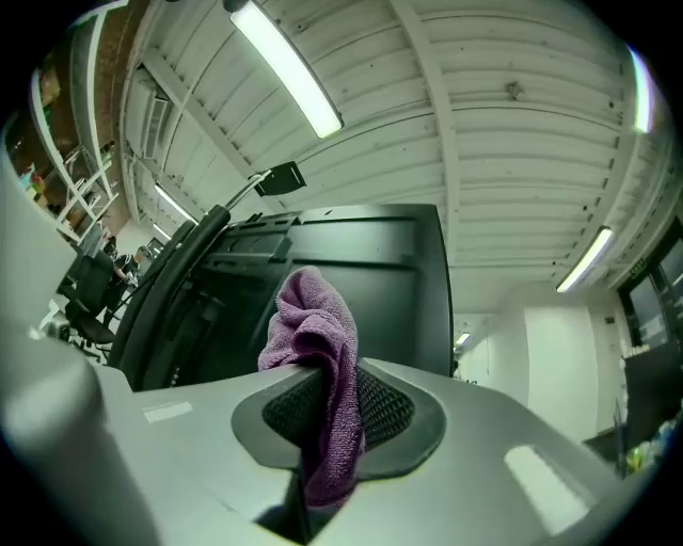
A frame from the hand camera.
How far is the surface at column 299, row 134 from where the picture was taken?
(A) 123 cm (B) 182 cm
A
How far is the surface at column 219, row 194 from where the picture was taken?
(A) 209 cm (B) 983 cm (C) 454 cm (D) 97 cm
A
How far is the surface at column 394, row 222 from where the picture was taken?
(A) 32 cm (B) 12 cm (C) 19 cm
A
How far is the surface at column 350, row 401 from where the picture was taken?
(A) 20 cm (B) 9 cm (C) 44 cm
B
How far is the surface at column 340, row 127 from where the picture was taken?
(A) 84 cm (B) 53 cm (C) 33 cm
A
How far is the surface at column 449, row 180 from where the picture was taken?
(A) 105 cm (B) 69 cm
A
